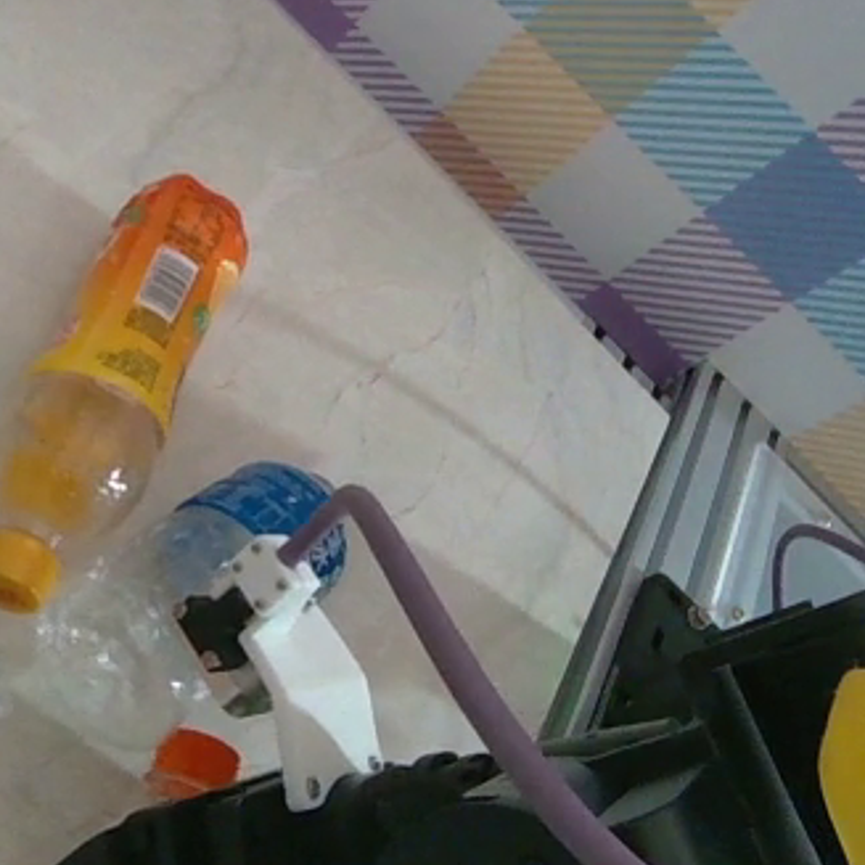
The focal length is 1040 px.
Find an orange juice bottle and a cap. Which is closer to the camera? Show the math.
Orange juice bottle: at (93, 413), depth ≈ 40.0 cm
Cap: at (11, 564), depth ≈ 35.8 cm
Depths: 35.8 < 40.0
Closer to the camera: cap
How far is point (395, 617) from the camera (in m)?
0.487
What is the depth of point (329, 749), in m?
0.272
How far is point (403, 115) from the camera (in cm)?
77.2
